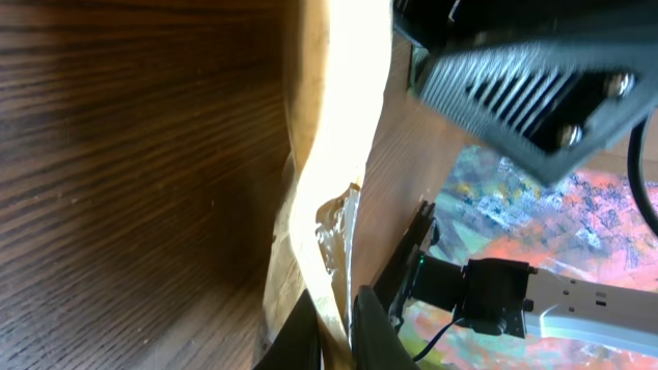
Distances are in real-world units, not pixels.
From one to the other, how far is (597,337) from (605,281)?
686 millimetres

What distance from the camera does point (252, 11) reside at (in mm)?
132

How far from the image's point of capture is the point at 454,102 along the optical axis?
108 millimetres

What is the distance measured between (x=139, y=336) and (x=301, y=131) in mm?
100

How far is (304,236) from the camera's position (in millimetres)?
88

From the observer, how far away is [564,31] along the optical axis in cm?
9.9

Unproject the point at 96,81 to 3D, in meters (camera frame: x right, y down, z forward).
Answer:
(-0.062, -0.028, 0.090)

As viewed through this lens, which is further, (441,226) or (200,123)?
(441,226)

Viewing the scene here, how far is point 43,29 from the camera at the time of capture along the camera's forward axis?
0.08m

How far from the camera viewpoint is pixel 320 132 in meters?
0.08

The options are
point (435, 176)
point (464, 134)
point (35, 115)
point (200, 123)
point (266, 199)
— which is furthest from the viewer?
point (464, 134)

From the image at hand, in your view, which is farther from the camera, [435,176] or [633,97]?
[435,176]

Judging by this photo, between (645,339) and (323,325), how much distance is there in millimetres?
401

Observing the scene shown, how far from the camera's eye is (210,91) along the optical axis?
0.406 feet

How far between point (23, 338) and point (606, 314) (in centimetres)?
44.2

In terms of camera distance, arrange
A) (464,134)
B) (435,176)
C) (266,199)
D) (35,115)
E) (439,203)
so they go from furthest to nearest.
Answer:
(439,203) > (464,134) > (435,176) > (266,199) > (35,115)

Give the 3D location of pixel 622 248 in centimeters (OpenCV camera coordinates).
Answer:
(72.0, 15.7, 81.5)

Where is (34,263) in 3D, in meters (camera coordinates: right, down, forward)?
(-0.077, 0.020, 0.087)

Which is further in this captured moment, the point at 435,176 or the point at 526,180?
the point at 526,180

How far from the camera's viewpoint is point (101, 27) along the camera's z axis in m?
0.09

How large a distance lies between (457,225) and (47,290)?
1.06 meters

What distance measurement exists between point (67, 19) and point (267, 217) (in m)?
0.12

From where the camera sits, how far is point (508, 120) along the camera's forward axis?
0.12m
